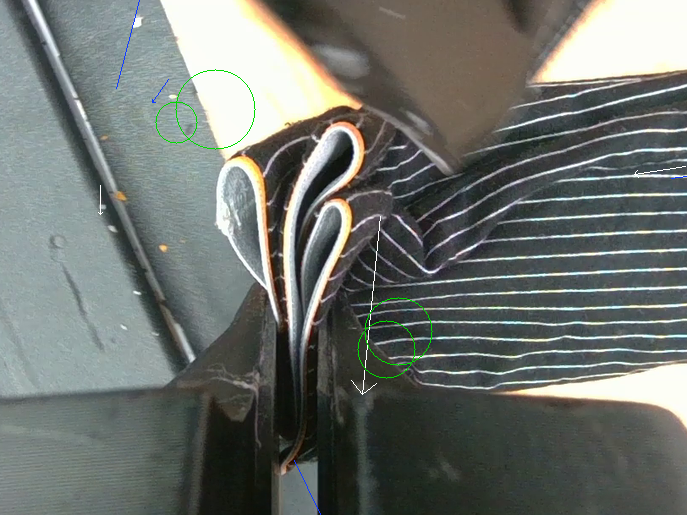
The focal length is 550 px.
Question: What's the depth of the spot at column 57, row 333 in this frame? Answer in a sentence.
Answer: The camera is separated from the spot at column 57, row 333 by 160 millimetres.

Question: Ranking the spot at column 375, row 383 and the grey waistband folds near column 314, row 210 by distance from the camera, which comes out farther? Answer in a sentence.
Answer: In this photo, of the spot at column 375, row 383 and the grey waistband folds near column 314, row 210, the more distant one is the grey waistband folds near column 314, row 210.

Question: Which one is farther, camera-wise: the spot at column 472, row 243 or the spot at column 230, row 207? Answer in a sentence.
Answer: Of the spot at column 472, row 243 and the spot at column 230, row 207, the one sitting further away is the spot at column 472, row 243.

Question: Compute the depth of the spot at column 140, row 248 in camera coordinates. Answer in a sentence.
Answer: The camera sees the spot at column 140, row 248 at a depth of 176 millimetres.

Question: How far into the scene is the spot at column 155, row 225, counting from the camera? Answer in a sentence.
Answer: The estimated depth of the spot at column 155, row 225 from the camera is 175 millimetres.

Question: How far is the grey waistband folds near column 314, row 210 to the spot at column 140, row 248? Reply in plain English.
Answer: Straight-line distance, the grey waistband folds near column 314, row 210 to the spot at column 140, row 248: 93 millimetres.

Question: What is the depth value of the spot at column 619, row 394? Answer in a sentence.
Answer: The depth of the spot at column 619, row 394 is 184 millimetres.

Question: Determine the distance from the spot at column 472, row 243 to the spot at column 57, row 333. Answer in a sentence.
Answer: The actual distance between the spot at column 472, row 243 and the spot at column 57, row 333 is close to 127 millimetres.

